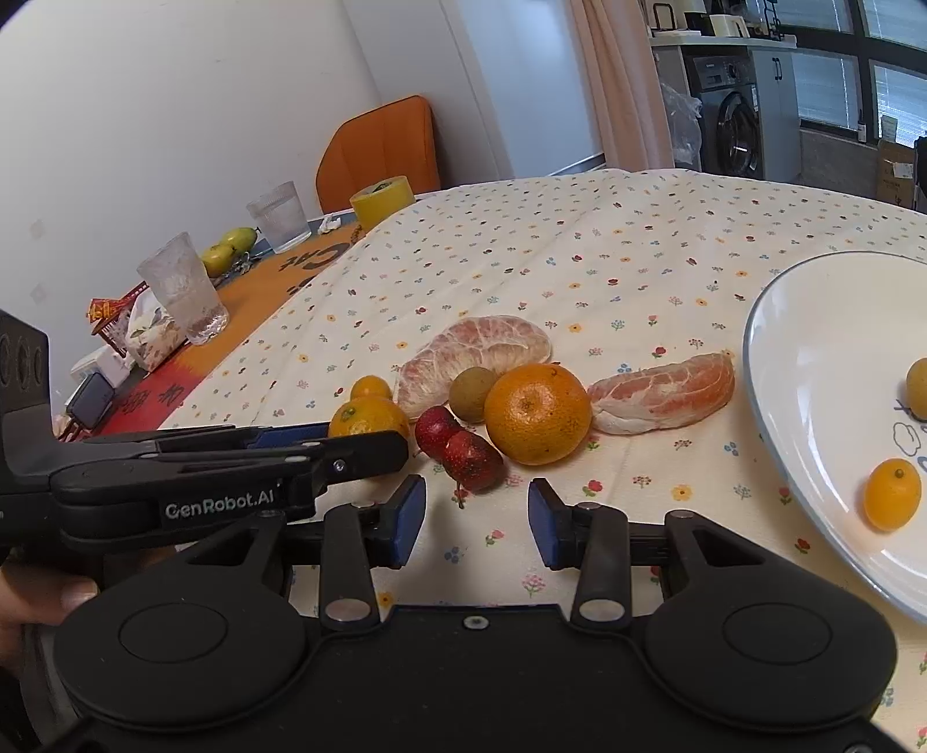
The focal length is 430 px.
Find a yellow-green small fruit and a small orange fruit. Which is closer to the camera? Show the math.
Yellow-green small fruit: pixel (474, 383), depth ≈ 20.7 cm
Small orange fruit: pixel (539, 409), depth ≈ 16.6 cm
Depths: 16.6 < 20.7
Closer to the camera: small orange fruit
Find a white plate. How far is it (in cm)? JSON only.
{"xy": [835, 336], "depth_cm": 15.7}
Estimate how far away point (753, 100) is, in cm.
127.7
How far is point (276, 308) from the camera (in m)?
0.436
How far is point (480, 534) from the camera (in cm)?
16.5
